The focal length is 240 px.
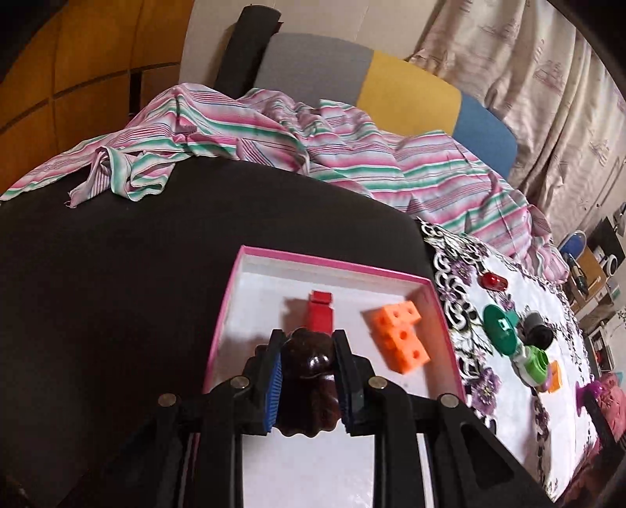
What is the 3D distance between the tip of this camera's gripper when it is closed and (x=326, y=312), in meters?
0.04

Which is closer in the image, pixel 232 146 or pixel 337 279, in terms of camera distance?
pixel 337 279

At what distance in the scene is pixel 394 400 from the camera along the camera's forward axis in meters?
0.07

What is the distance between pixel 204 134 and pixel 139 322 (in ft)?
1.05

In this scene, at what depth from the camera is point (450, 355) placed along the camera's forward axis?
6.86 inches

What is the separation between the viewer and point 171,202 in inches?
10.29

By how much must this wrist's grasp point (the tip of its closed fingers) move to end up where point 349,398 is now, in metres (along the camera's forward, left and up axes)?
(-0.057, -0.015, -0.008)

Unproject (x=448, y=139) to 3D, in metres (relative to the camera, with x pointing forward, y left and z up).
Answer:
(0.601, -0.465, 0.440)

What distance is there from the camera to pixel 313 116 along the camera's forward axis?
0.56 metres

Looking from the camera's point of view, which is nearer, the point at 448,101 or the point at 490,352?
the point at 490,352

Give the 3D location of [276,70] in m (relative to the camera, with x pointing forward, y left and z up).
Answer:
(0.624, 0.112, 0.721)

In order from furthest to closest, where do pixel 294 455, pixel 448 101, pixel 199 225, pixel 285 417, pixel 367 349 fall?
pixel 448 101 → pixel 199 225 → pixel 367 349 → pixel 294 455 → pixel 285 417

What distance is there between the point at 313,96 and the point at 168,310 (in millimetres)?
824

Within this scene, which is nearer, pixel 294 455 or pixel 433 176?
pixel 294 455

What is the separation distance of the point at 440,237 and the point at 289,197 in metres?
0.26

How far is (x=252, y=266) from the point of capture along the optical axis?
0.21m

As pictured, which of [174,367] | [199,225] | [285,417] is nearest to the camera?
[285,417]

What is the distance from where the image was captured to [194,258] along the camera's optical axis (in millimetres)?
217

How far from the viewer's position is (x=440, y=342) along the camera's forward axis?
18.9 cm

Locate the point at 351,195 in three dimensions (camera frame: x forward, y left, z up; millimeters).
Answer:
(375, -72, 128)

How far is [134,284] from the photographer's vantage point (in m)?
0.18

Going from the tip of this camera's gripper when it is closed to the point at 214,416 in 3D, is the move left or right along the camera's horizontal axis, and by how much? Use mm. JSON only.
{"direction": "left", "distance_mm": 28}

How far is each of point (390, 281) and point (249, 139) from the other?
1.297 feet

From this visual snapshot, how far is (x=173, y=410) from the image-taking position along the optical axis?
60 millimetres

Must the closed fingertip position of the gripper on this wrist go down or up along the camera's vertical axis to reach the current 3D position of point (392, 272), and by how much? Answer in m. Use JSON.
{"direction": "up", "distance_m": 0.035}

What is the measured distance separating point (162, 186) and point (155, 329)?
0.20m

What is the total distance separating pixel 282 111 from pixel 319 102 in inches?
4.48
